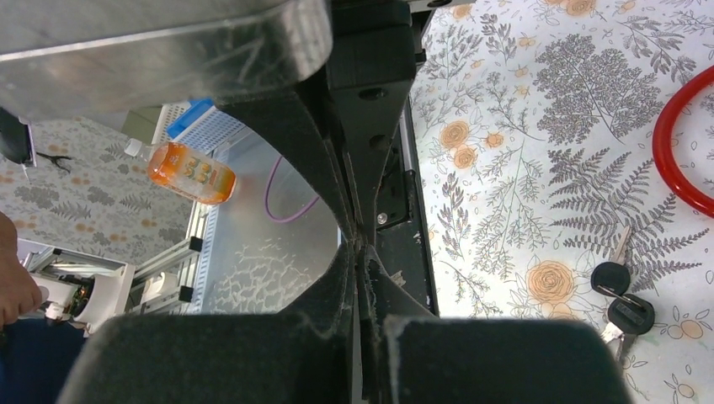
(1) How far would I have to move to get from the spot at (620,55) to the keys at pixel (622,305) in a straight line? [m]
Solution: 0.256m.
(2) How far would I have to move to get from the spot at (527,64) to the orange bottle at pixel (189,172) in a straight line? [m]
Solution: 0.593m.
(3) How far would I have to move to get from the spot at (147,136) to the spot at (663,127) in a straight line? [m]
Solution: 2.483m.
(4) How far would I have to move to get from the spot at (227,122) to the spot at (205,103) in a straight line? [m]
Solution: 0.062m.
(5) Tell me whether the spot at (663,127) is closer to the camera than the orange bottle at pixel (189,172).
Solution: Yes.
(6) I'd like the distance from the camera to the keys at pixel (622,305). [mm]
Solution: 279mm.
